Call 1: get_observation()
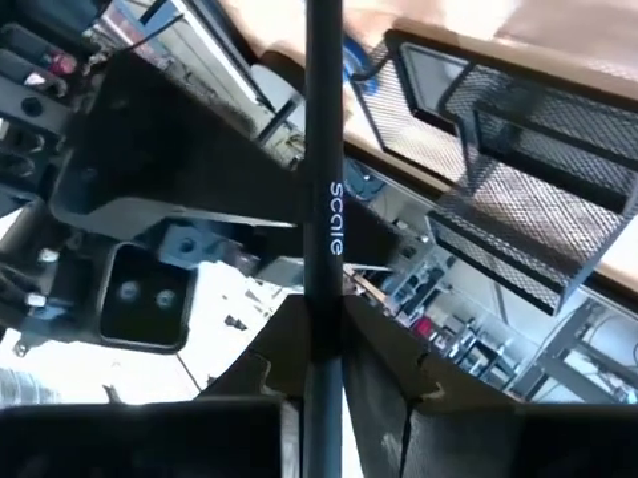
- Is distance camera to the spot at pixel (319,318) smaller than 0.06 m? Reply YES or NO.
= NO
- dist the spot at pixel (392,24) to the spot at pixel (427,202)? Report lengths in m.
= 0.281
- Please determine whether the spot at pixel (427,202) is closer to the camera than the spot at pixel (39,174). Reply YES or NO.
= NO
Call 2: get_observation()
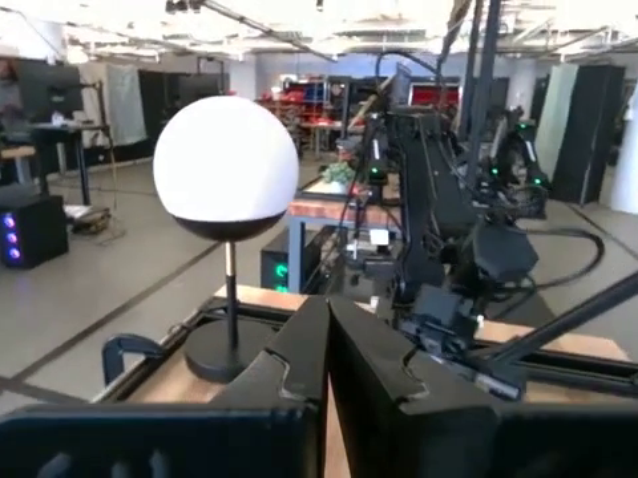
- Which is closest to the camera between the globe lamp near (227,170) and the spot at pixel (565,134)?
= globe lamp near (227,170)
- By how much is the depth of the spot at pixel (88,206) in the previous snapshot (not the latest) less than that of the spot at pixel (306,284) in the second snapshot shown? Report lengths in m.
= 1.968
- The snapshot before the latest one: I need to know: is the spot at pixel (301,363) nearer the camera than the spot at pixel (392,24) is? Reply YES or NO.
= YES
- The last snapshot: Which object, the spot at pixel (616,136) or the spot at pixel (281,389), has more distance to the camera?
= spot at pixel (616,136)
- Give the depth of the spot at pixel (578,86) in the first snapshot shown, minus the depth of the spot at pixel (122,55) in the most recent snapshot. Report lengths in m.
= -4.916
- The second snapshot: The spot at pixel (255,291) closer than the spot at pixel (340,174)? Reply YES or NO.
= YES
